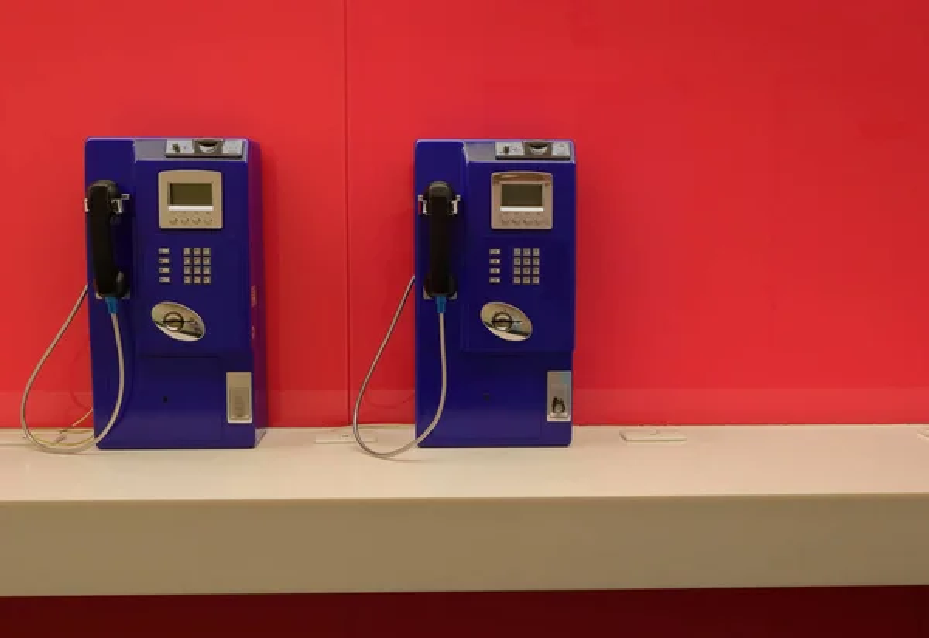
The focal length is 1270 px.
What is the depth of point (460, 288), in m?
2.241
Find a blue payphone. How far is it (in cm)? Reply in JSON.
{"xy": [493, 294], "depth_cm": 224.0}
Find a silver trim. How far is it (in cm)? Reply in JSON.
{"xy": [181, 211], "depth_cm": 220.3}
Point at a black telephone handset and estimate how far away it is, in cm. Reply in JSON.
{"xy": [104, 237], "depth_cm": 216.6}
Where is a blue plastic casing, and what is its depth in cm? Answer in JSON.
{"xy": [169, 274], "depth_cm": 221.7}
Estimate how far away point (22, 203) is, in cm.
235.5
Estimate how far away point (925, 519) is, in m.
2.048
